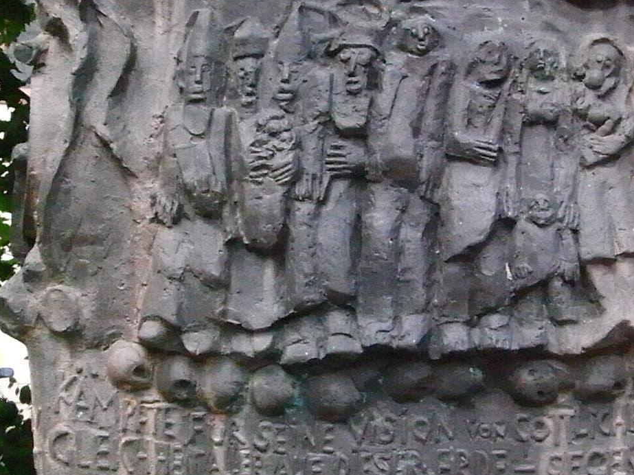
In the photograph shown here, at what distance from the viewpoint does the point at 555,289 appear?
2413 millimetres

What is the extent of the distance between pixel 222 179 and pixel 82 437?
531 mm

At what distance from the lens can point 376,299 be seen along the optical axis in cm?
240

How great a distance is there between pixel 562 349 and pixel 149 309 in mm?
707

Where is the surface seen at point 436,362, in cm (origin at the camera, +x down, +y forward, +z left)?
(21, 242, -20)

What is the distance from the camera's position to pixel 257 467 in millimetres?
2477

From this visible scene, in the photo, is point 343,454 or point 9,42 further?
point 9,42

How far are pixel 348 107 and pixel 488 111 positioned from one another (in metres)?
0.24

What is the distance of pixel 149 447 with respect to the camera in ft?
8.32

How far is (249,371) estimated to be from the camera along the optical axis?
8.09 ft

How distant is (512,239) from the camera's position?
2401 mm

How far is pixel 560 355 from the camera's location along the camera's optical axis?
7.89 feet

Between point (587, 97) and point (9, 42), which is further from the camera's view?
point (9, 42)

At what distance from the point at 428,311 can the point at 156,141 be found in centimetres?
56

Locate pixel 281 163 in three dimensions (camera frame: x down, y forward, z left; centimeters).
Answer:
(-13, 240, 6)

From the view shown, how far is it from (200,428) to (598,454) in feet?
2.25

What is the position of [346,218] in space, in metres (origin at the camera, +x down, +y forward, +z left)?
(-0.03, 2.41, -0.05)

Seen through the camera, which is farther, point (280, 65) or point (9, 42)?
point (9, 42)

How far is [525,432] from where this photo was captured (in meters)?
2.45

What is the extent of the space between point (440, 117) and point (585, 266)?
0.36m

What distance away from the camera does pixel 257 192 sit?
7.86ft
